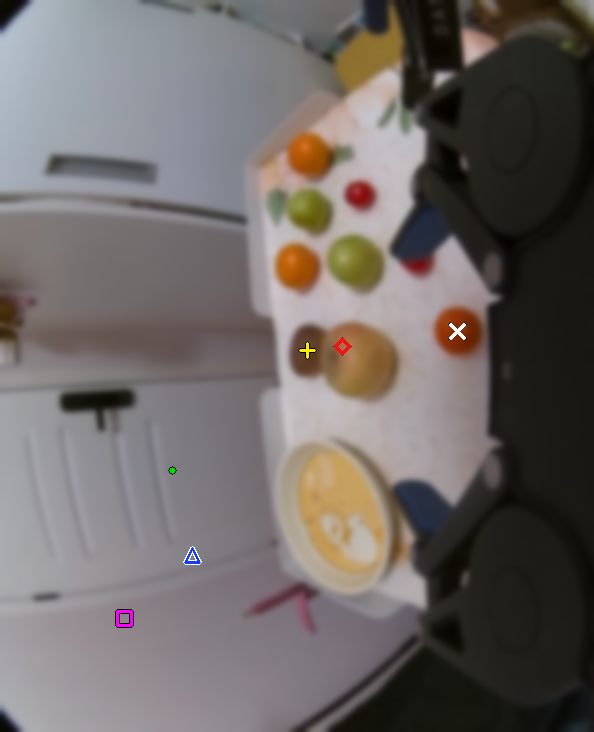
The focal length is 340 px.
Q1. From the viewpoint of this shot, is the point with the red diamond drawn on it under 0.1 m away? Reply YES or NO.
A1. NO

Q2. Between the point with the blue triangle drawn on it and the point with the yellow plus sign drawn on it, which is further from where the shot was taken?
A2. point with the blue triangle drawn on it

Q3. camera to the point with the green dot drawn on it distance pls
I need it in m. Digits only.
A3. 1.178

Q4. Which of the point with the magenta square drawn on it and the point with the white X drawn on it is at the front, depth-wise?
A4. point with the white X drawn on it

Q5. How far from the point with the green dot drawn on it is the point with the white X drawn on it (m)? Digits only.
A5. 1.207

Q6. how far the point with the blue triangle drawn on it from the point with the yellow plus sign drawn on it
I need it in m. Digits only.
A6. 1.179

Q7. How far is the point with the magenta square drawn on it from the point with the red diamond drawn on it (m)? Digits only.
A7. 1.234

